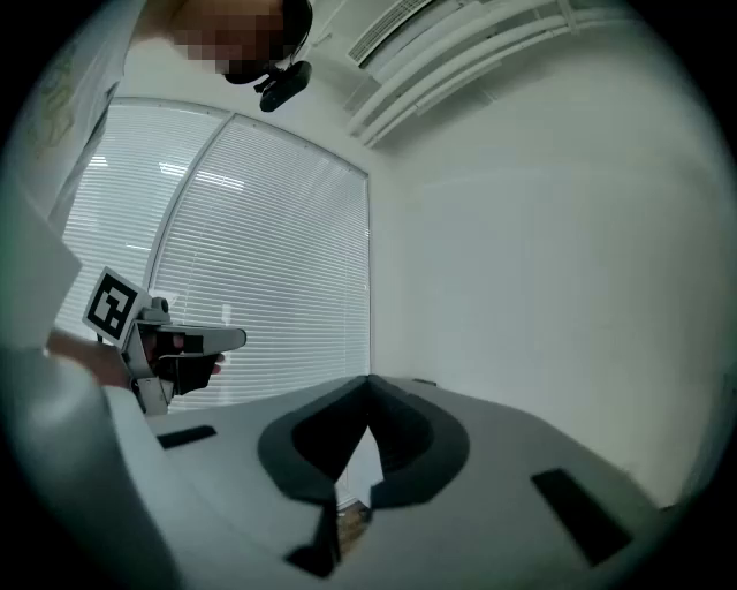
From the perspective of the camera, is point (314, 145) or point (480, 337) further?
point (314, 145)

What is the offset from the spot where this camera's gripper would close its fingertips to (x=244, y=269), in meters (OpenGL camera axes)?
(-0.533, 0.156, -0.550)

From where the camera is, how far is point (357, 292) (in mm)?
1014

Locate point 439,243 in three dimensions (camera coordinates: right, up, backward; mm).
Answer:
(431, 303, -1011)

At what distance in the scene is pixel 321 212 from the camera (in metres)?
0.932

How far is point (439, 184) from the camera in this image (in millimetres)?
1028

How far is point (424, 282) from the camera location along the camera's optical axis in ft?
3.520

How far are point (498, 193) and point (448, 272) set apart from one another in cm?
52.5

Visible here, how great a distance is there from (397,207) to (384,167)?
416mm

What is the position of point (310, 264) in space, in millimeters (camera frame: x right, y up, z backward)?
(-303, 145, -858)

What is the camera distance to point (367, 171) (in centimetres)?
119.6

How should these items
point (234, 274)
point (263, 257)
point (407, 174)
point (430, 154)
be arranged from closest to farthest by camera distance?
point (234, 274)
point (263, 257)
point (430, 154)
point (407, 174)

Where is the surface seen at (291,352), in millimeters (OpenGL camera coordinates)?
(-356, -273, -739)

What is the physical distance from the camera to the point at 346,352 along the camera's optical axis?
2.993ft

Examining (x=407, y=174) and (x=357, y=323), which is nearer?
(x=357, y=323)

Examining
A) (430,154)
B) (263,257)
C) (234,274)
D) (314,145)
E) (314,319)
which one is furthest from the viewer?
(430,154)

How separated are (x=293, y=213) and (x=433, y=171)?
1011mm

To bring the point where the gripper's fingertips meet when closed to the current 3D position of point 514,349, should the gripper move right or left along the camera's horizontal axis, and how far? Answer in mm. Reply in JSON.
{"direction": "right", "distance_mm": 666}

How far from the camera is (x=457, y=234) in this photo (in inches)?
36.21

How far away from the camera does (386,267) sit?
3.776 feet

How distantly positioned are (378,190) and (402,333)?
107.7 centimetres

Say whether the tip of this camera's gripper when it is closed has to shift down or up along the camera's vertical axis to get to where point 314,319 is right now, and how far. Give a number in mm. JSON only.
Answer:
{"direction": "down", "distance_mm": 81}

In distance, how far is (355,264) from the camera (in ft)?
3.386

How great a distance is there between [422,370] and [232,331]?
1.067 metres

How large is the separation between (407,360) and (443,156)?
1460mm

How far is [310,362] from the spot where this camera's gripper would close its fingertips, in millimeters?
785
